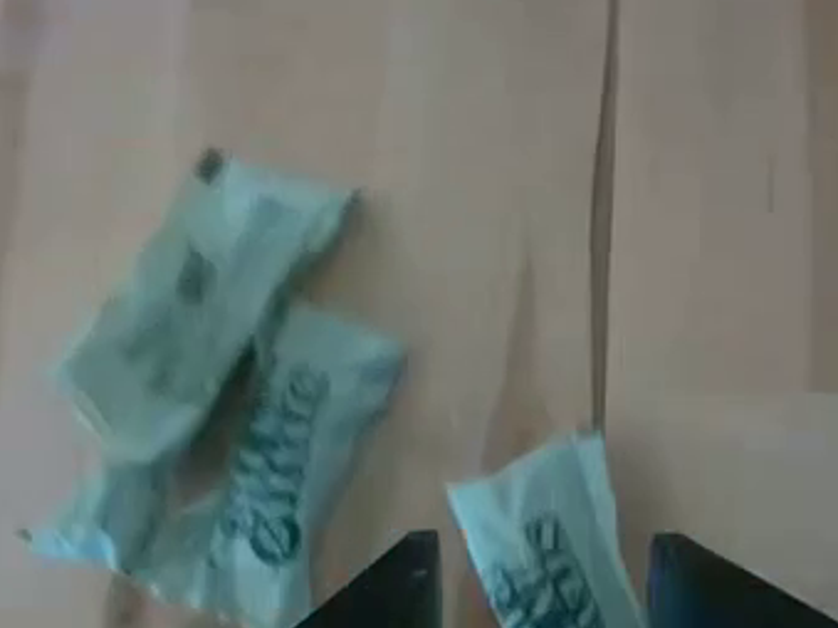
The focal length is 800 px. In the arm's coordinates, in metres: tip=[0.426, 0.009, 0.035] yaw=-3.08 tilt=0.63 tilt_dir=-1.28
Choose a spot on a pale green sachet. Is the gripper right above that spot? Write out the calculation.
Pale green sachet: pixel (250, 226)
Where the gripper would land: (556, 574)
Offset right in the image ≈ -0.053 m
Offset up in the image ≈ 0.063 m
Image right, in the arm's axes = (cos(yaw), sin(yaw)) = (cos(-3.08), sin(-3.08)) = (-0.998, -0.062)
Image up, in the arm's axes = (-sin(yaw), cos(yaw)) = (0.062, -0.998)
Move = offset right × image right + offset up × image up = -0.053 × (-0.998, -0.062) + 0.063 × (0.062, -0.998) = (0.057, -0.060) m
New position = tip + move = (0.426, 0.009) + (0.057, -0.060) = (0.483, -0.051) m
Distance to move = √(0.057² + (-0.060)²) = 0.083 m
Lined up (within 0.02 m)? 0.083 ≥ 0.02, so no
